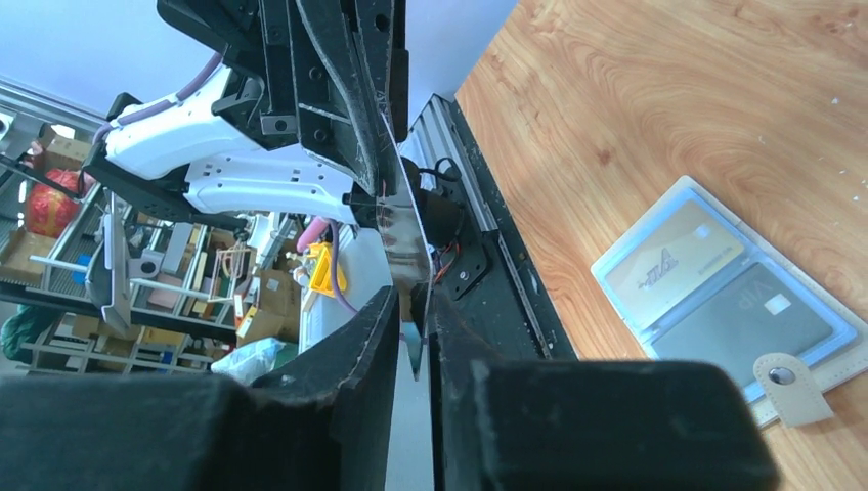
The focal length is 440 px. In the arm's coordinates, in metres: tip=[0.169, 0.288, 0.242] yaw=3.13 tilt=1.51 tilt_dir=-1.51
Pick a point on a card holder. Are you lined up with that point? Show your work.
Card holder: pixel (703, 273)
Going straight down, the gripper lands at: (734, 398)
Offset right in the picture: about 0.014 m, ignoring height (the point only appears left of the landing spot because of the viewpoint)
Offset up in the picture: about 0.075 m
Picture right, in the arm's axes = (cos(yaw), sin(yaw)) = (cos(3.13), sin(3.13)) = (-1.000, 0.012)
Picture up, in the arm's axes = (-sin(yaw), cos(yaw)) = (-0.012, -1.000)
Move = offset right * picture right + offset up * picture up = 0.014 * (-1.000, 0.012) + 0.075 * (-0.012, -1.000) = (-0.015, -0.075) m
Target = tip + move = (0.169, 0.288) + (-0.015, -0.075) = (0.154, 0.213) m
Length of the move = sqrt((-0.015)^2 + (-0.075)^2) = 0.076 m
Lined up (within 0.02 m)? 0.076 >= 0.02, so no
